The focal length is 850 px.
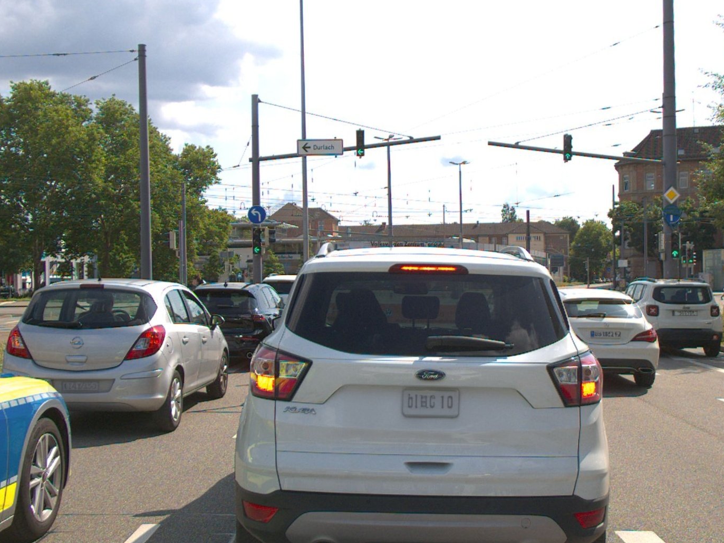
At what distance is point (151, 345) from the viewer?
8367 millimetres

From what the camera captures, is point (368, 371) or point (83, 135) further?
point (83, 135)

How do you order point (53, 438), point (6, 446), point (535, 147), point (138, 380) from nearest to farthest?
point (6, 446), point (53, 438), point (138, 380), point (535, 147)

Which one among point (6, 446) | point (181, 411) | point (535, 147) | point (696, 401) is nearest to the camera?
point (6, 446)

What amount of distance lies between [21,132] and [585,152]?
6654 cm

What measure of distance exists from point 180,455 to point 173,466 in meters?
0.58

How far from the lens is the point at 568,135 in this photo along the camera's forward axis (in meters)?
28.1

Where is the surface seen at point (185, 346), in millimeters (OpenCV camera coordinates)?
(-1849, 745, 8976)

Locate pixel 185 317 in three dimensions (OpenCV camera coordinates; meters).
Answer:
(-1.97, 0.49, 9.59)

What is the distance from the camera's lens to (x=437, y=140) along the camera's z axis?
92.4ft

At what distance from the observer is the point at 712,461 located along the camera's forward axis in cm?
737

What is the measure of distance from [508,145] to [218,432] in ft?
70.5

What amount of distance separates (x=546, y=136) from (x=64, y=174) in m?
59.1

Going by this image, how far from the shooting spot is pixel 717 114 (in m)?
20.9

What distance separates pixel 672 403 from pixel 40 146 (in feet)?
250

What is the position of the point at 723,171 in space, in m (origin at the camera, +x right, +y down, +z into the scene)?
(9.04, -2.38, 21.01)

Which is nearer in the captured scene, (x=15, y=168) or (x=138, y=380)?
(x=138, y=380)

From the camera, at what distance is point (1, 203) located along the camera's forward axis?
78.5 meters

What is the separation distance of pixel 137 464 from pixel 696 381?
9405 millimetres

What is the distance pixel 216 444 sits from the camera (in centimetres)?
796

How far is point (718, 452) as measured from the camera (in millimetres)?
7788

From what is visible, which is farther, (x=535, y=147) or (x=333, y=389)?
(x=535, y=147)

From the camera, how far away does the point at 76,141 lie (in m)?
76.7
